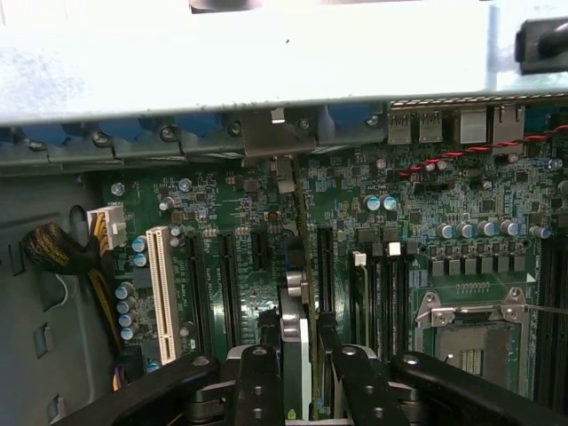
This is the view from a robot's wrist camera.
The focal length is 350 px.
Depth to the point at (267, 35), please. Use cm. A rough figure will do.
6

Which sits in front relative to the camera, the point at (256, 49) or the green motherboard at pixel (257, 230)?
point at (256, 49)

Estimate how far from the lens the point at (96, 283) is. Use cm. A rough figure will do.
20

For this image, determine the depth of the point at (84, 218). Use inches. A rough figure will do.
8

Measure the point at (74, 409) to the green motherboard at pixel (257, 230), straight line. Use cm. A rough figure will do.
14

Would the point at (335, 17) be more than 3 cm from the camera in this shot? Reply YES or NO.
YES

